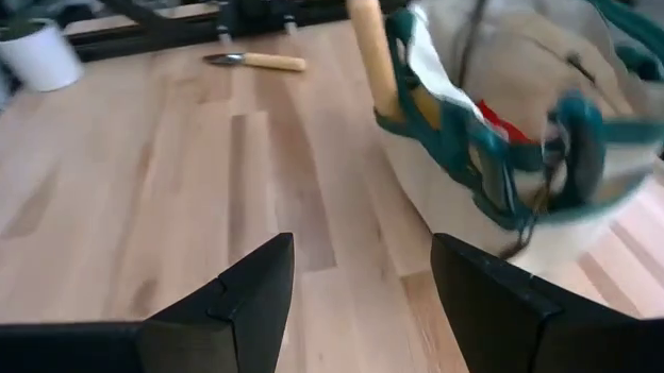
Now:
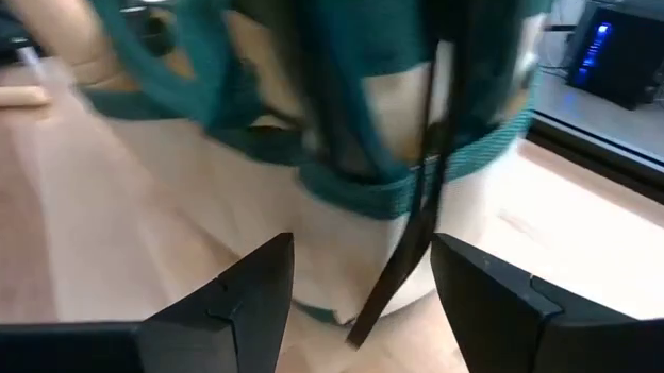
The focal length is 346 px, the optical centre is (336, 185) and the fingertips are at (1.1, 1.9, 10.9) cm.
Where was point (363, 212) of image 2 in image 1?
[498, 223]
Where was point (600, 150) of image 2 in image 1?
out of view
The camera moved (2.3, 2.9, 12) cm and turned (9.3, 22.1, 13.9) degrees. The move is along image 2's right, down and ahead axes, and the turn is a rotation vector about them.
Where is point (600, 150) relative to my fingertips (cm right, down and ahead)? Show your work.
In image 1: out of view, so can't triangulate
Estimated depth ≈ 24.0 cm
Right of the camera ≈ 18.5 cm
Down from the camera ≈ -2.5 cm
From the fingertips = (right, down, depth) − fingertips = (18.5, -2.5, 24.0) − (1.1, 1.9, 10.9) = (17.4, -4.4, 13.1) cm
Between the fingers? no
